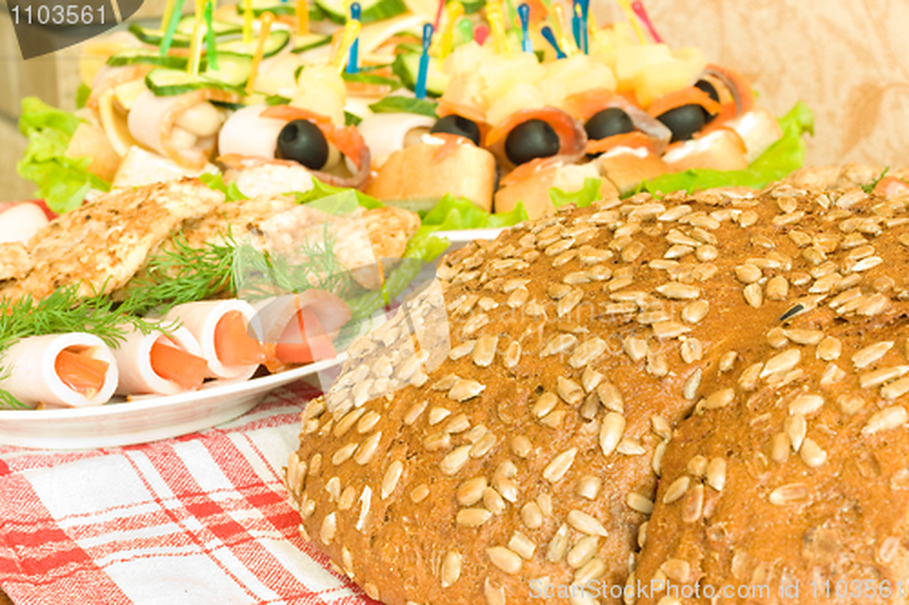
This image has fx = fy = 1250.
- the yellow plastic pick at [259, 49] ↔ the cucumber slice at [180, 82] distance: 6cm.
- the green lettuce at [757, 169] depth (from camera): 66cm.
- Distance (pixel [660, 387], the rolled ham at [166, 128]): 36cm.
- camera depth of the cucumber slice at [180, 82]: 64cm.
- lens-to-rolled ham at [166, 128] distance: 63cm.
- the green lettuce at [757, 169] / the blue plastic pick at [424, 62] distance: 18cm.
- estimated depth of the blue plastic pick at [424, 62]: 65cm.
